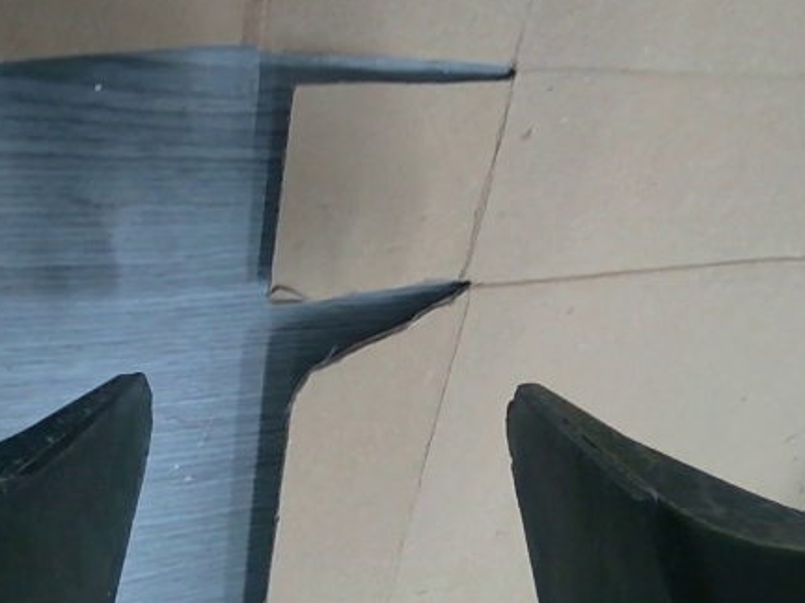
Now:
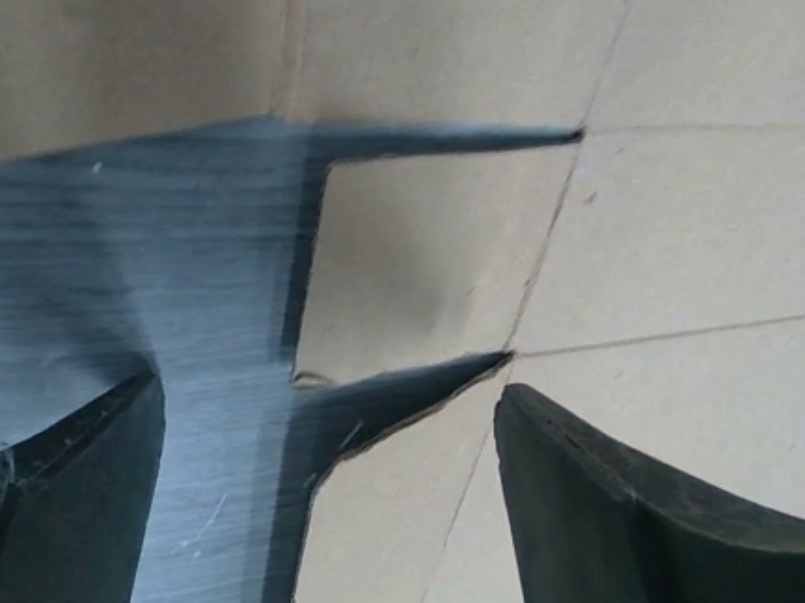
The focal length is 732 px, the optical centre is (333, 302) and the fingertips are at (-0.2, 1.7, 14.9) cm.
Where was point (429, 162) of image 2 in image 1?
[381, 92]
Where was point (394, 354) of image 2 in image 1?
[360, 276]
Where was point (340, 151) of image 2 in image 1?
[303, 79]
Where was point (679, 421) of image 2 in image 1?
[632, 363]
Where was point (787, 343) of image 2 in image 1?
[725, 287]
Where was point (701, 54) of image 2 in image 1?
[612, 3]
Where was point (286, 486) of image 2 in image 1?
[268, 410]
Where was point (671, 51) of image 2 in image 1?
out of view
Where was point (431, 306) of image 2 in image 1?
[390, 230]
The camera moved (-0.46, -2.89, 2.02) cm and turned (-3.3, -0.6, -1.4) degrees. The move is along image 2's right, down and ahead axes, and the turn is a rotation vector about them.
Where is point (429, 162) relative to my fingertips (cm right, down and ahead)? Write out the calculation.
In image 1: (381, 92)
Lens distortion: small
Without the rotation = (381, 92) rotated by (3.3, 0.6, 1.4) degrees = (395, 47)
Shift in y = 47 − 162 = -115 px
Pixels from centre = 47 − 302 = -255 px
Depth = (focal length × move down − pixels from centre × move ahead) / shift = (732 × (-2.89) − (-255) × 2.02) / (-115) = (-2115.48 − (-515.1)) / (-115) = -1600.38 / (-115) = 13.9 cm
Right of the camera = (x − centre x) × depth / focal length = (429 − 333) × 13.9 / 732 = 1.8 cm
Down from the camera = (y − centre y) × depth / focal length = (162 − 302) × 13.9 / 732 = -2.7 cm
Offset = (right, down, depth) − fingertips = (1.8, -2.7, 13.9) − (-0.2, 1.7, 14.9) = (2.0, -4.4, -1.0) cm
Between the fingers? no
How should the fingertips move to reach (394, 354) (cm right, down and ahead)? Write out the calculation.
In image 1: (360, 276)
Lens distortion: small
Without the rotation = (360, 276) rotated by (3.3, 0.6, 1.4) degrees = (369, 234)
Shift in y = 234 − 354 = -120 px
Pixels from centre = 234 − 302 = -68 px
Depth = (focal length × move down − pixels from centre × move ahead) / shift = (732 × (-2.89) − (-68) × 2.02) / (-120) = (-2115.48 − (-137.36)) / (-120) = -1978.12 / (-120) = 16.5 cm
Right of the camera = (x − centre x) × depth / focal length = (394 − 333) × 16.5 / 732 = 1.4 cm
Down from the camera = (y − centre y) × depth / focal length = (354 − 302) × 16.5 / 732 = 1.2 cm
Offset = (right, down, depth) − fingertips = (1.4, 1.2, 16.5) − (-0.2, 1.7, 14.9) = (1.6, -0.5, 1.6) cm
Between the fingers? maybe
